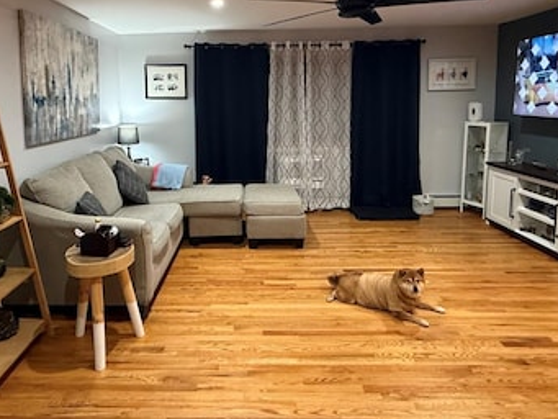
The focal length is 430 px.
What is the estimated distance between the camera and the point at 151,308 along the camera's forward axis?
122 inches

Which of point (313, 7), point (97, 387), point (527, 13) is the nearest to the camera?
point (97, 387)

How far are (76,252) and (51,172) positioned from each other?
94 cm

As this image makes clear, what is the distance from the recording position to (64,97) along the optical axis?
11.7 ft

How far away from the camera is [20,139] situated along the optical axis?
9.67 ft

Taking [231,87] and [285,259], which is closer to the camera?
[285,259]

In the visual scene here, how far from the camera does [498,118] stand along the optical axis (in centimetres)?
556

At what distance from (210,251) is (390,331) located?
1.91 meters

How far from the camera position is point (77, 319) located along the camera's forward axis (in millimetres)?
2721

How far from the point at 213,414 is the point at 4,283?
1377mm

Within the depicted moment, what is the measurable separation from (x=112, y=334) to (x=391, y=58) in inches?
173

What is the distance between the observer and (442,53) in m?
5.37

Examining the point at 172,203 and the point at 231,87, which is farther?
the point at 231,87

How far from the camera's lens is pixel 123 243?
2627mm

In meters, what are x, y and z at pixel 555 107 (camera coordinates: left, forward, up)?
(-2.59, 4.28, 1.01)

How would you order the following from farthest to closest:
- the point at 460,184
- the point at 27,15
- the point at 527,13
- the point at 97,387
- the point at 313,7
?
the point at 460,184
the point at 527,13
the point at 313,7
the point at 27,15
the point at 97,387

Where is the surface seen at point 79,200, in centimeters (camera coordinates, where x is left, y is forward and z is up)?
(152, 311, 8)

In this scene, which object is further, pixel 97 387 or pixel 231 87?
pixel 231 87

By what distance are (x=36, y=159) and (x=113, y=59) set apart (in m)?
2.25

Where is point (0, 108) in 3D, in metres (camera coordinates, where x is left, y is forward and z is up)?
(1.92, 2.68, 0.69)

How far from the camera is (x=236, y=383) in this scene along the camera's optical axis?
239 centimetres

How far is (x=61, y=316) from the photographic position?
2.97 m

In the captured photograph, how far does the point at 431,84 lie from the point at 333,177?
1704 mm
